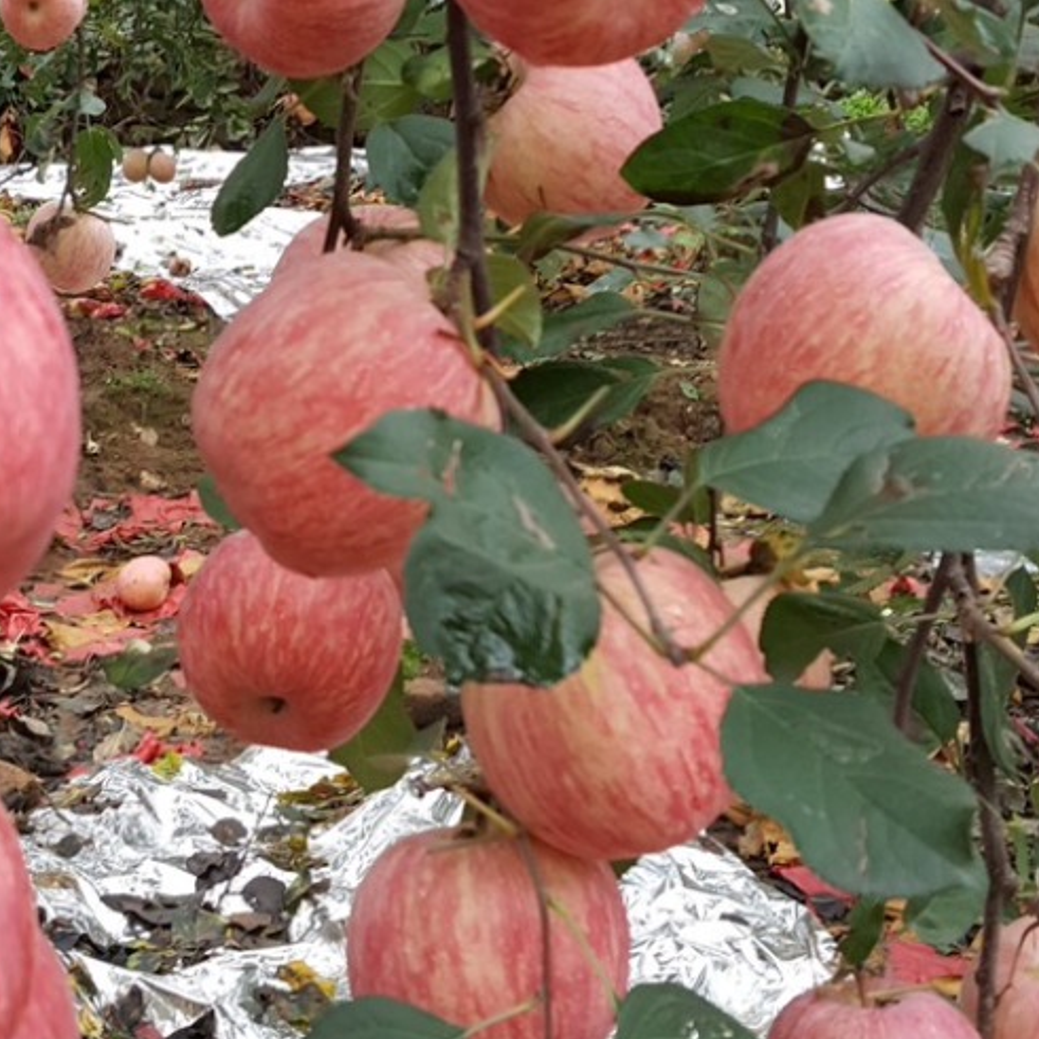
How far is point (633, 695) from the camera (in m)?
0.717
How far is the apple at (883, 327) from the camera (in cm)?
80.7
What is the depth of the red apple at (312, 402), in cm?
73.1
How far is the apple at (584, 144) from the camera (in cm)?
97.8
